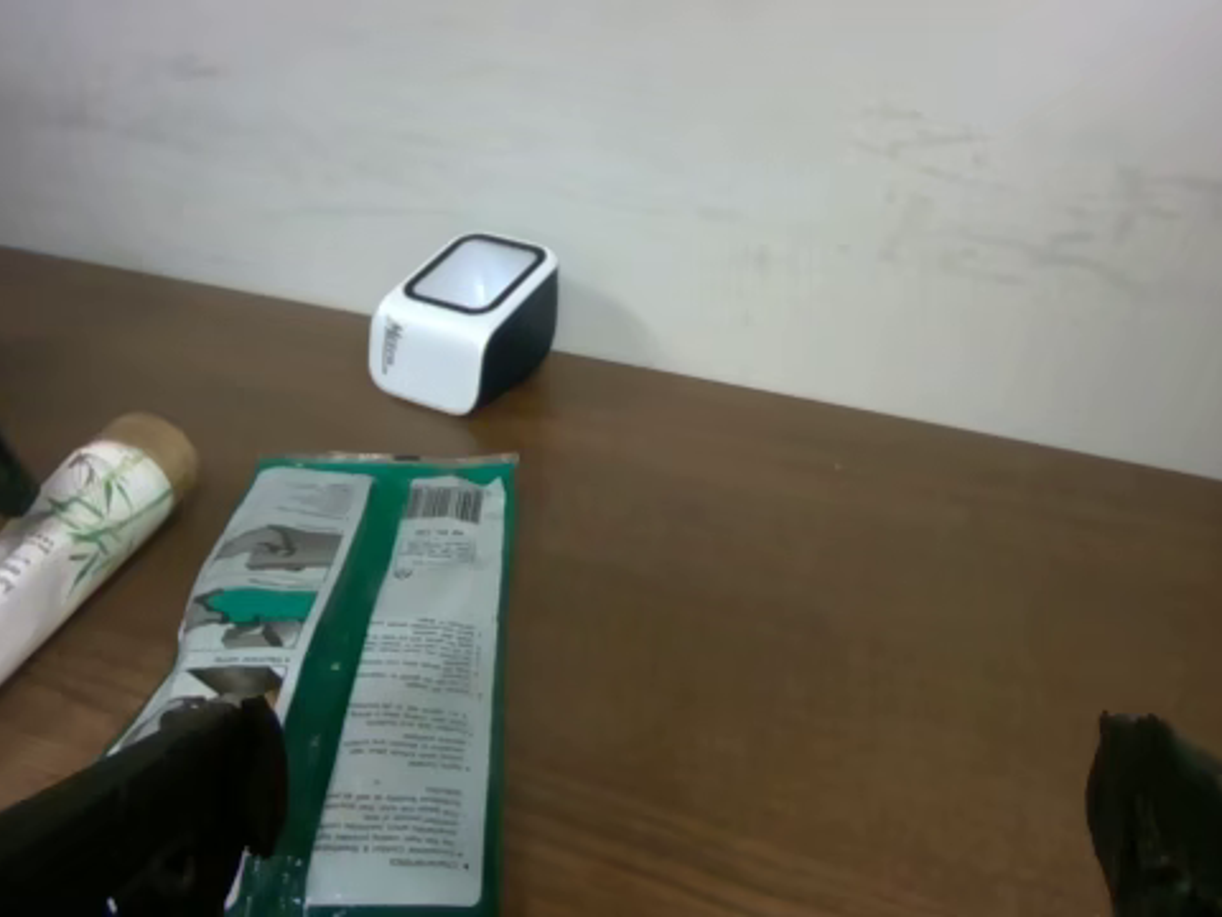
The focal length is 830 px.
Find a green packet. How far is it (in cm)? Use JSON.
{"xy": [347, 607], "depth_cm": 33.8}
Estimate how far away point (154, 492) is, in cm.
37.6
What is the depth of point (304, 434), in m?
0.506
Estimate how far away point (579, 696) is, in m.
0.339
